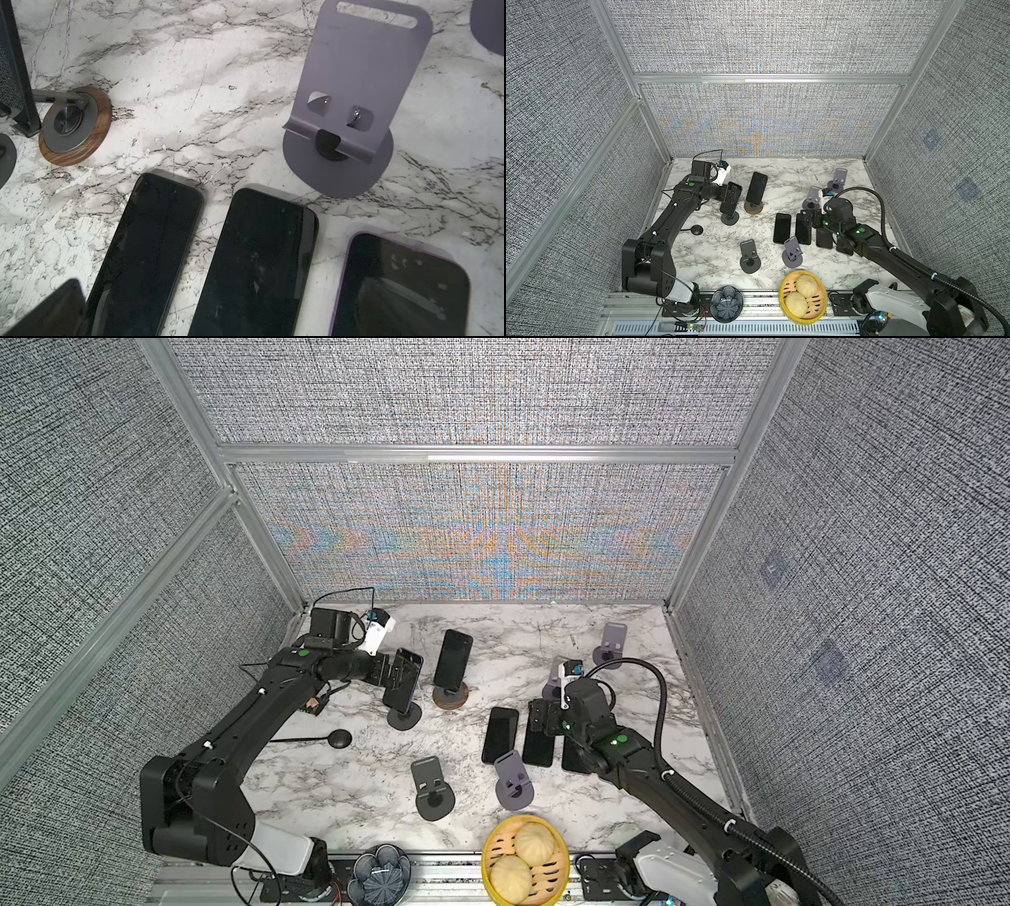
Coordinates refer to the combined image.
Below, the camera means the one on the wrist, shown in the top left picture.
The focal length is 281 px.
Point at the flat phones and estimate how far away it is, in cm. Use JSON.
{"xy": [250, 286], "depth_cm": 21.1}
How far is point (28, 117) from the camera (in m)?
0.243
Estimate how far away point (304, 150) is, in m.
0.247
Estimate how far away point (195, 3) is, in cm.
36.0
